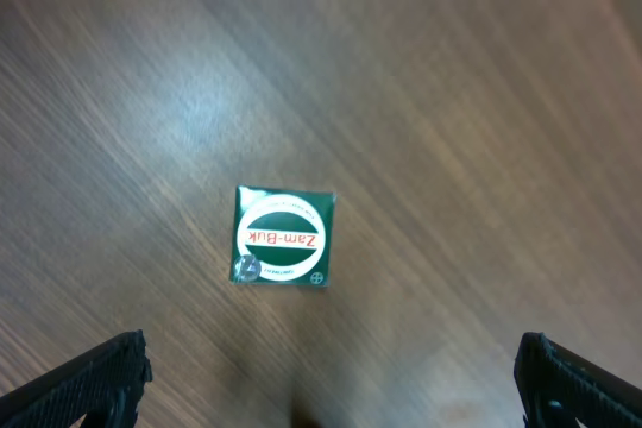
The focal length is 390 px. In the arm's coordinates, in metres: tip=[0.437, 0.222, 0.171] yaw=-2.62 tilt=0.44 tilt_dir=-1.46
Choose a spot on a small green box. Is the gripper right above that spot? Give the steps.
Small green box: pixel (283, 218)
Where the gripper would land: (286, 253)
Gap right in the image ≈ -0.003 m
Gap up in the image ≈ 0.023 m
Image right, in the arm's axes = (cos(yaw), sin(yaw)) = (cos(-2.62), sin(-2.62)) = (-0.867, -0.498)
Image up, in the arm's axes = (-sin(yaw), cos(yaw)) = (0.498, -0.867)
Move = gap right × image right + gap up × image up = -0.003 × (-0.867, -0.498) + 0.023 × (0.498, -0.867) = (0.014, -0.018) m
New position = tip + move = (0.437, 0.222) + (0.014, -0.018) = (0.451, 0.204) m
Length of the move = √(0.014² + (-0.018)²) = 0.023 m
Lined up (within 0.02 m)? 0.023 ≥ 0.02, so no
